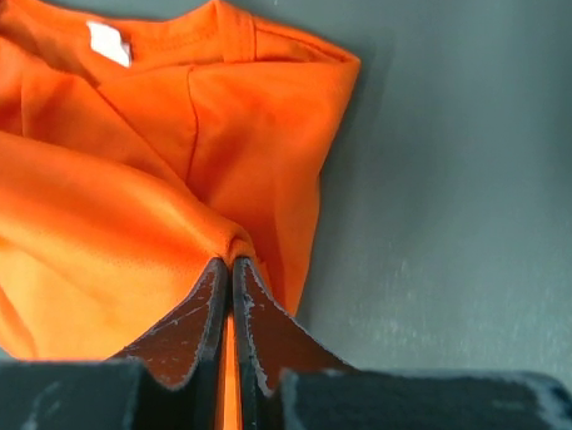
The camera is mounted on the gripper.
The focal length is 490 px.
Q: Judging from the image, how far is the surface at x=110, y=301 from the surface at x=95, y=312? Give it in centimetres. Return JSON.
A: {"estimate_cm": 1.7}
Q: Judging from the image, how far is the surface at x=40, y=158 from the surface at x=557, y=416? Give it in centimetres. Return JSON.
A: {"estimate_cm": 19.0}
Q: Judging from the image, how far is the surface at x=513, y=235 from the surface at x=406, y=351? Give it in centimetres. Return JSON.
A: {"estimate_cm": 6.5}
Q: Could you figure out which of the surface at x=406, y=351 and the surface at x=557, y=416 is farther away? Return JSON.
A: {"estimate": "surface at x=406, y=351"}
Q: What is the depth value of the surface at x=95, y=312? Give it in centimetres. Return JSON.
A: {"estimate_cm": 18.6}
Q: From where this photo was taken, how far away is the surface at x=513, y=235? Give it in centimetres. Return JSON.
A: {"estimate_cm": 18.4}
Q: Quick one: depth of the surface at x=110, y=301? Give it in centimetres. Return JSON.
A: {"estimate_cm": 17.4}
